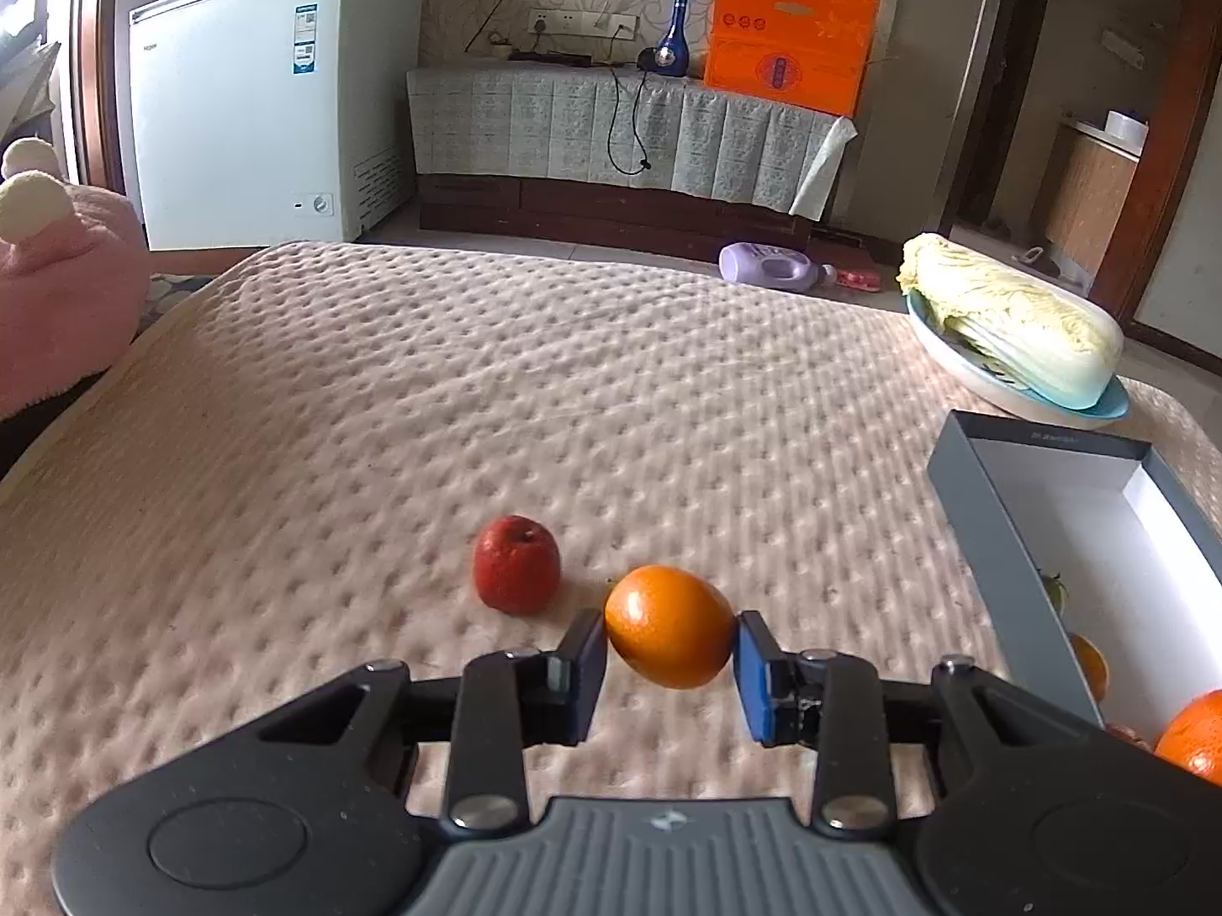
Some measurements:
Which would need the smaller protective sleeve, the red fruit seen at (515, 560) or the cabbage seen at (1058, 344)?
the red fruit

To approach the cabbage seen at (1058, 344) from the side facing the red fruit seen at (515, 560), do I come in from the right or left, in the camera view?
left

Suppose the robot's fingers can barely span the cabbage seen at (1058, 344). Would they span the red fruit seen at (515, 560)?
yes

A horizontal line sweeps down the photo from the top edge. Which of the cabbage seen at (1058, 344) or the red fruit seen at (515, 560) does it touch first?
the cabbage

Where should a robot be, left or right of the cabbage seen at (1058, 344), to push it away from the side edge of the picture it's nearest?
right

